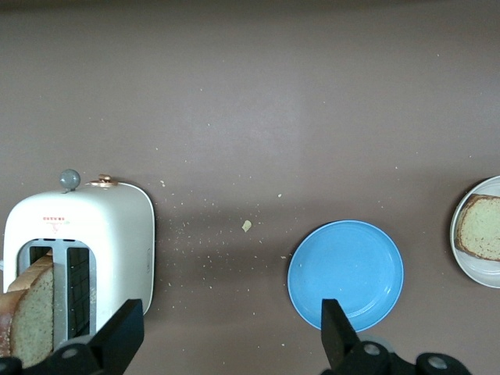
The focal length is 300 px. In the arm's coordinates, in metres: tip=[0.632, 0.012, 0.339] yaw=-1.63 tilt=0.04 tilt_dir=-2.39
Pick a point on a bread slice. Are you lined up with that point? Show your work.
Bread slice: at (27, 316)
Going straight down, the gripper lands at: (240, 203)
Offset right in the image ≈ -0.218 m
Offset up in the image ≈ -0.077 m
Image right, in the arm's axes = (cos(yaw), sin(yaw)) = (cos(-1.63), sin(-1.63)) = (-0.059, -0.998)
Image up, in the arm's axes = (-sin(yaw), cos(yaw)) = (0.998, -0.059)
Move = offset right · image right + offset up · image up = -0.218 · (-0.059, -0.998) + (-0.077) · (0.998, -0.059) = (-0.064, 0.222) m
New position = tip + move = (0.632, 0.012) + (-0.064, 0.222) = (0.568, 0.234) m
Length of the move = √((-0.064)² + 0.222²) = 0.231 m
Lined up (within 0.02 m)? 0.231 ≥ 0.02, so no
